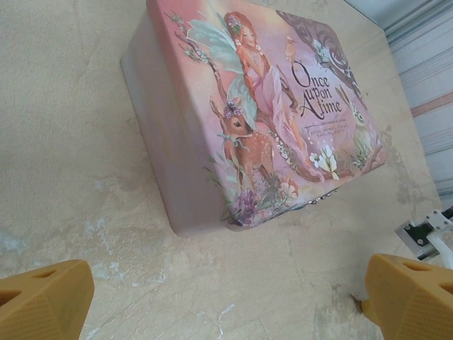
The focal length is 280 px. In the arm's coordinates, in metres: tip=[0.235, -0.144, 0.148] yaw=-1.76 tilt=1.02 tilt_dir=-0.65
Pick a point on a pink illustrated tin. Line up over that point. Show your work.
Pink illustrated tin: pixel (255, 120)
Going straight down, the gripper lands at: (113, 277)
Offset right in the image ≈ 0.059 m
Offset up in the image ≈ 0.106 m
Image right, in the arm's axes = (cos(yaw), sin(yaw)) = (cos(-1.76), sin(-1.76)) = (-0.188, -0.982)
Image up, in the arm's axes = (-sin(yaw), cos(yaw)) = (0.982, -0.188)
Move = offset right × image right + offset up × image up = 0.059 × (-0.188, -0.982) + 0.106 × (0.982, -0.188) = (0.093, -0.078) m
New position = tip + move = (0.235, -0.144) + (0.093, -0.078) = (0.328, -0.222) m
Length of the move = √(0.093² + (-0.078)²) = 0.121 m
Already lined up (within 0.02 m)? 0.121 ≥ 0.02, so no
